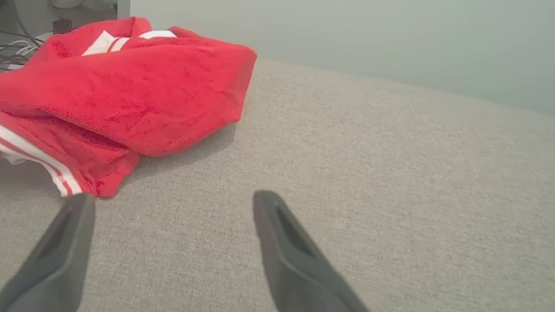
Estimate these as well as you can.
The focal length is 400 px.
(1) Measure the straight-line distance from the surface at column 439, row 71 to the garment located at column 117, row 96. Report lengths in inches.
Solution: 29.9 in
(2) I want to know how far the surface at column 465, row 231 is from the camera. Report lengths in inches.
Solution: 13.0 in
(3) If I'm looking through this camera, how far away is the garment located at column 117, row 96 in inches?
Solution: 10.3 in
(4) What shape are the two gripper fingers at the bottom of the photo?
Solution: They are long and narrow, with rounded tips.
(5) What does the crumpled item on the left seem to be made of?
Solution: It seems to be made of a soft, plush fabric.
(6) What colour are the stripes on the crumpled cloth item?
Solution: White
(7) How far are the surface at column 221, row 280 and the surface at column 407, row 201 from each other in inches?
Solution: 6.7 in
